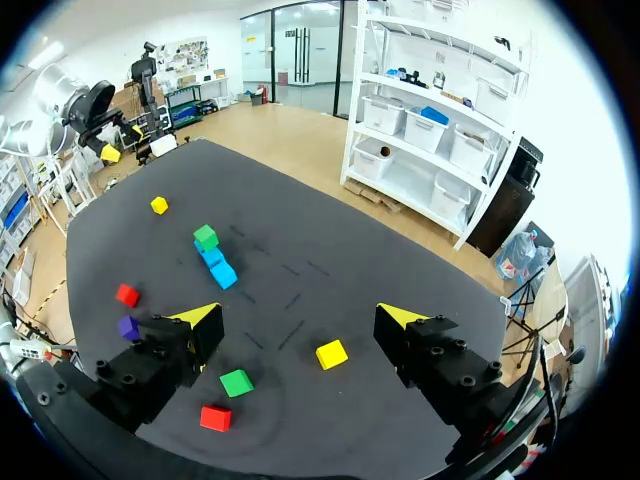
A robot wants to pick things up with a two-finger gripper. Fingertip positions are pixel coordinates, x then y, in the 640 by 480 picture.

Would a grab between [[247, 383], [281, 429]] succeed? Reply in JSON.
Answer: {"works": false, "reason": "finger_hits_object"}

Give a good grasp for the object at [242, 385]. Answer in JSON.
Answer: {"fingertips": [[223, 390], [257, 376]]}

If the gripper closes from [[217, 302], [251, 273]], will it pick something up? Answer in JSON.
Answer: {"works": false, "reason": "slips"}

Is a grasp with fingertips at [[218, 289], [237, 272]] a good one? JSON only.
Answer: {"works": true}

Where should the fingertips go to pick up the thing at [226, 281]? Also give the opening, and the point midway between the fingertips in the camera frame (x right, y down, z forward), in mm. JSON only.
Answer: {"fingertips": [[208, 288], [242, 267]], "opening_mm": 71, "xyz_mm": [-135, 75, 331]}

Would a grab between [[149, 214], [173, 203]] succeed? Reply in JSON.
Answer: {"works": true}

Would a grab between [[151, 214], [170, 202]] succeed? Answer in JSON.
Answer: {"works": true}

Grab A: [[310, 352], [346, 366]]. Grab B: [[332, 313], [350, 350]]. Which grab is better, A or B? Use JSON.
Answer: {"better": "A", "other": "misses"}

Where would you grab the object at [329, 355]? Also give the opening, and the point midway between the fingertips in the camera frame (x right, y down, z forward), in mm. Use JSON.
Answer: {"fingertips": [[312, 364], [346, 349]], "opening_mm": 53, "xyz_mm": [32, 169, 252]}

